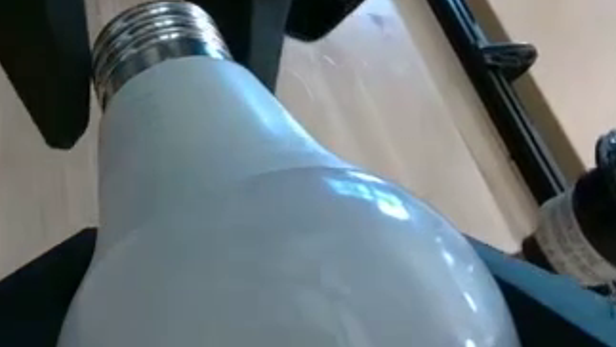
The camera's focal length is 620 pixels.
How far away from the viewer does point (184, 20) sit? A rough figure will do. Spell it out.
Answer:
five inches
Could you estimate how far point (191, 199) is from the camera? A rough figure will do. Spell it out.
Answer:
three inches
farther from camera: point (31, 306) than point (590, 107)?
Answer:
no
depth of point (584, 73) relative to point (241, 102), how much more
A rough figure will do. Spell it out.
Answer:
twenty-eight inches
please estimate depth for point (384, 193)
A rough figure will do. Spell it out.
Answer:
three inches
